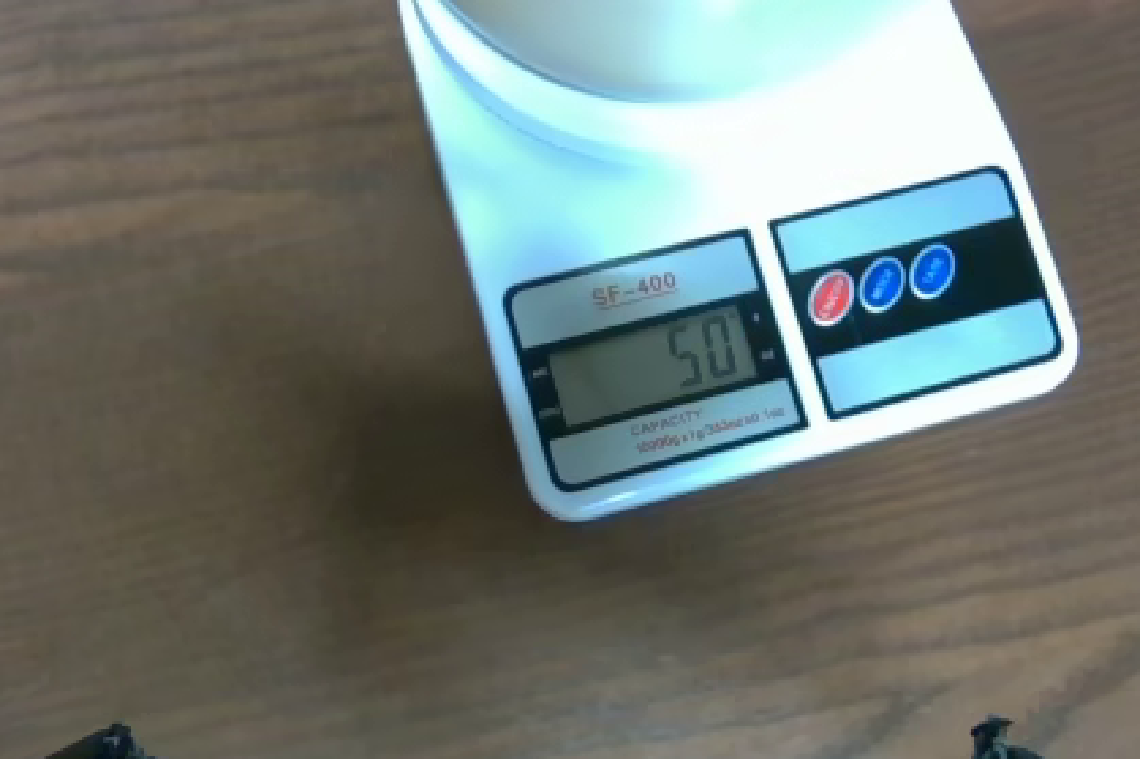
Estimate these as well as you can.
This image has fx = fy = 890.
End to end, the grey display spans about 2.0 inches.
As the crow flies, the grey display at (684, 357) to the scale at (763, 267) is 1.3 inches.
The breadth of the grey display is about 0.8 inches.
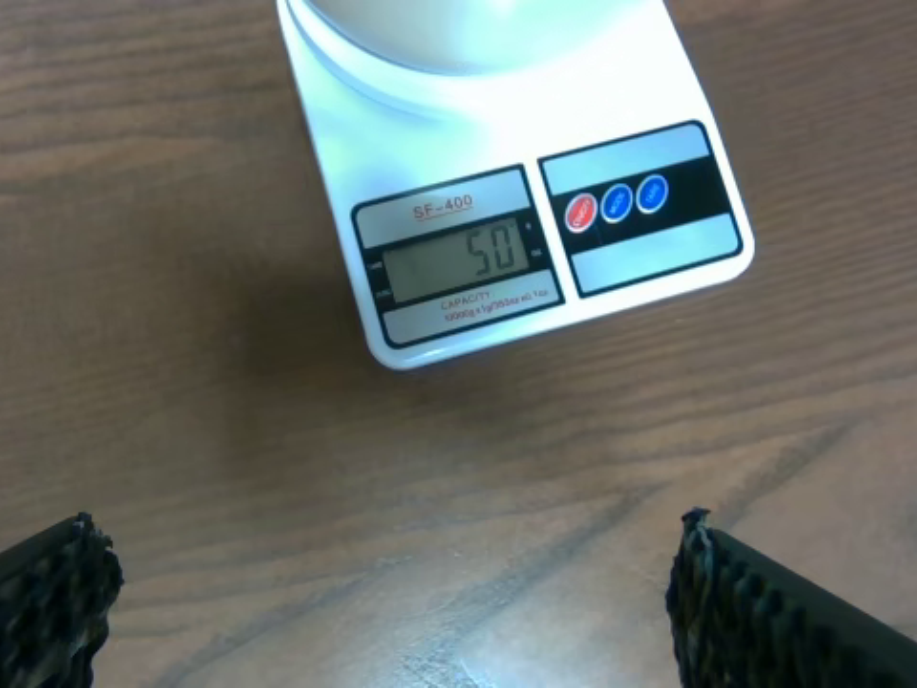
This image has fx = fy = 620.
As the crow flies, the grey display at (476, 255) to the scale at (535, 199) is 1.2 inches.
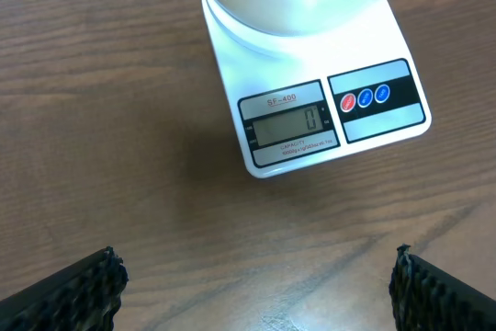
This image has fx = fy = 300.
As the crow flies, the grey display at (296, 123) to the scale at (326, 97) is 1.3 inches.
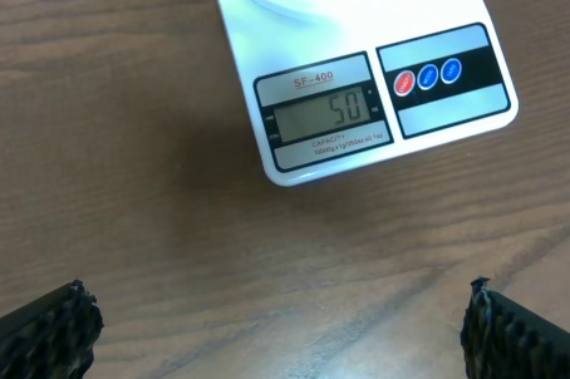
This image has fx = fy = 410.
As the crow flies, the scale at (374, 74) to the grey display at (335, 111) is 1.2 inches.
